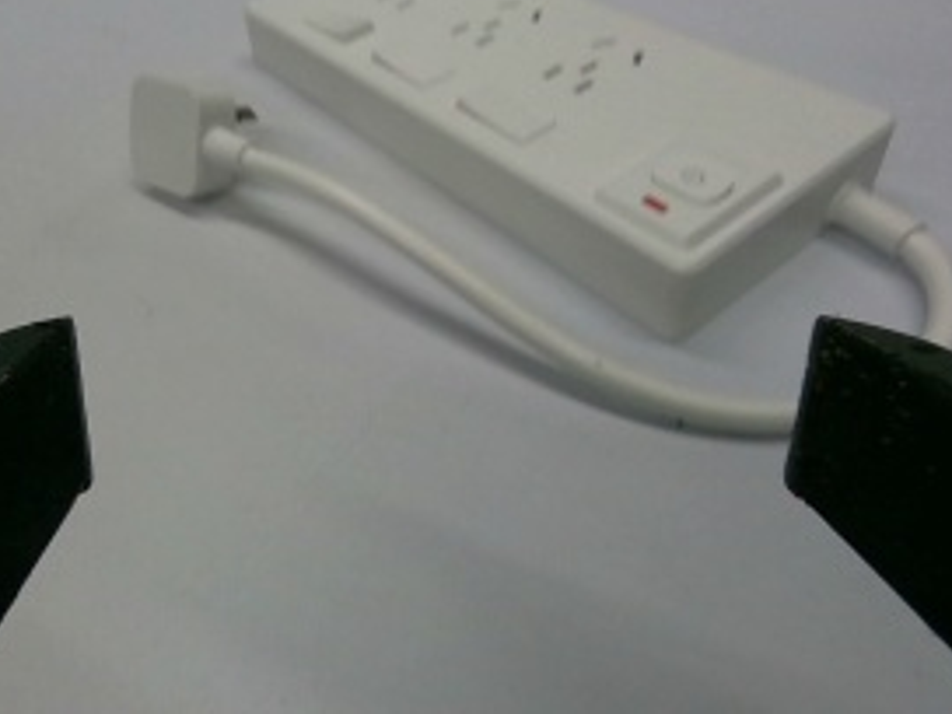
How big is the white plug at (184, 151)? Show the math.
Real size ≈ 3.7 cm
Opposite edges: (177, 197), (195, 87)
Size in pixels = √((195 - 177)² + (197 - 87)²) = 111 px
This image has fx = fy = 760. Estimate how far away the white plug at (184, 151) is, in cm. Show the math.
Distance from the camera = focal length · real size / size in pixels = 760 · 3.7 / 111 = 25.3 cm
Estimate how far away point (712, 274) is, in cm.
18.0
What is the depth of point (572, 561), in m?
0.152
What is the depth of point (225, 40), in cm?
33.9
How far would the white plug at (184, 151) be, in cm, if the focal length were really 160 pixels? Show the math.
Distance from the camera = focal length · real size / size in pixels = 160 · 3.7 / 111 = 5.3 cm
